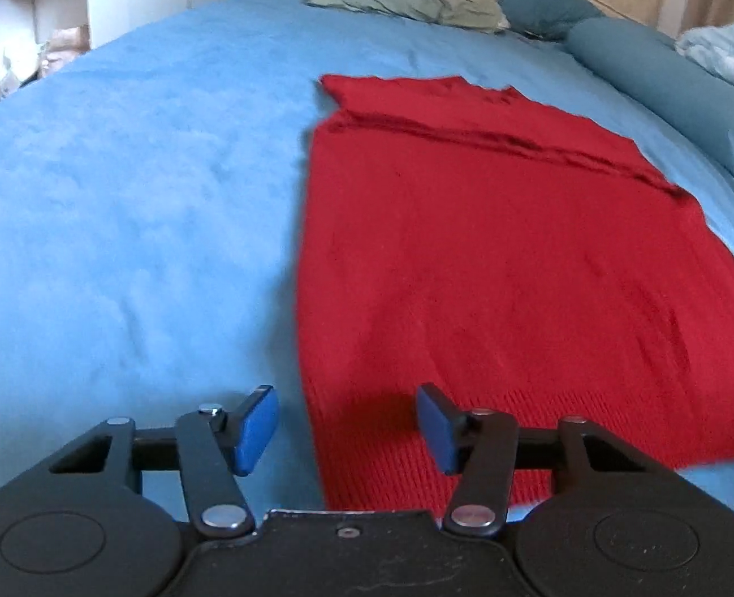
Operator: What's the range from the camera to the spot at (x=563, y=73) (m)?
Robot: About 0.823 meters
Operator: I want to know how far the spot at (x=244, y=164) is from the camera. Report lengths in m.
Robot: About 0.286 meters
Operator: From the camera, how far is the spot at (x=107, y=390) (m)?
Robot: About 0.148 meters
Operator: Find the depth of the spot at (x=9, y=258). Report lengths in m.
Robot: About 0.185 meters
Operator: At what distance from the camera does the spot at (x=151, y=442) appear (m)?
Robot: About 0.085 meters
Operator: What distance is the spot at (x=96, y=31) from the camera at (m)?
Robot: About 0.689 meters
